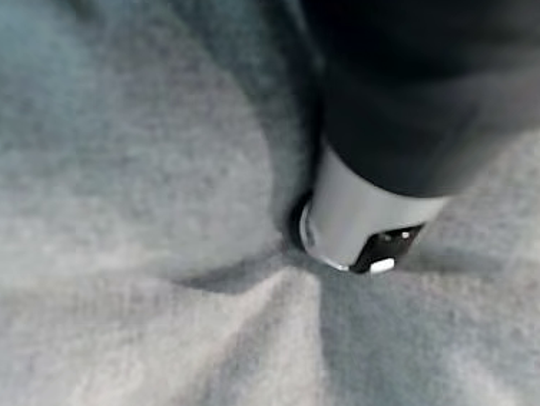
extra camera distance pixel <377, 274> compared to pixel <406, 204> (millimetres) = 25
pixel <232, 98> depth estimate (millimetres) = 82
depth to pixel <413, 76> (millimetres) = 60
pixel <506, 108> camera range (millimetres) = 64
